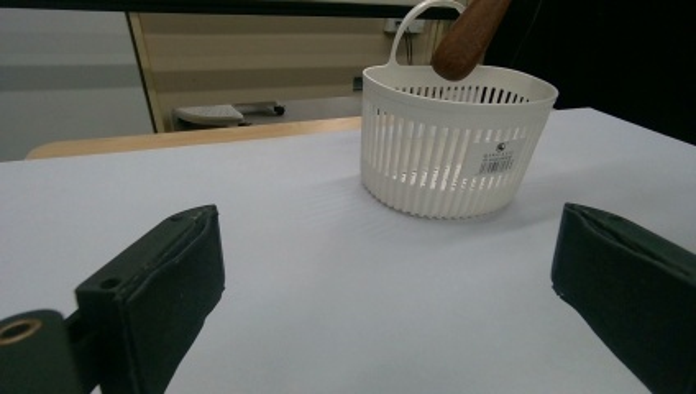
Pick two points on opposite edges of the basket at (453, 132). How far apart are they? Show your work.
True size ≈ 15.6 cm
Edges: (374, 67), (521, 181)
Apparent size = √((521 - 374)² + (181 - 67)²) = 186 px
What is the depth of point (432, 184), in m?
0.275
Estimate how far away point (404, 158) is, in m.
0.272
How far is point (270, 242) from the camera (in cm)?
26.0
